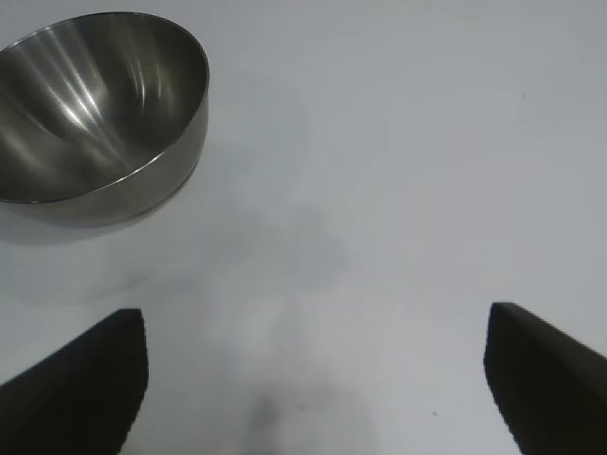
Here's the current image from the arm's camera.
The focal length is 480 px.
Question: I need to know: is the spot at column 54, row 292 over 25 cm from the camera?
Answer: yes

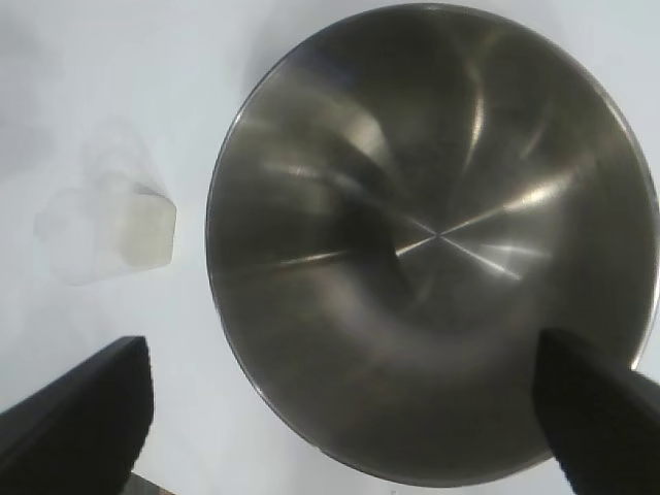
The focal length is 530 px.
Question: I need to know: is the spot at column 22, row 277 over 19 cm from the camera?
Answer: yes

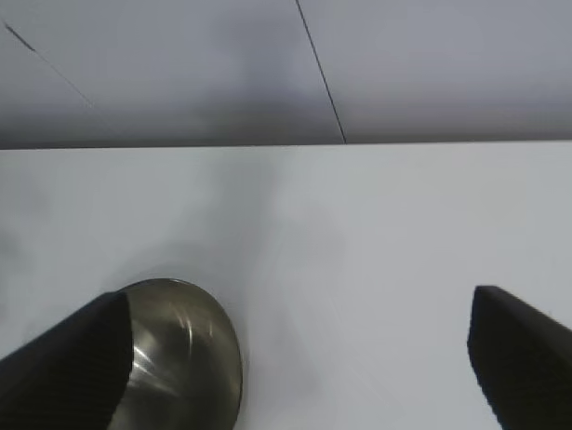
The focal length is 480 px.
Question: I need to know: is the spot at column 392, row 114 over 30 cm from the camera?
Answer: yes

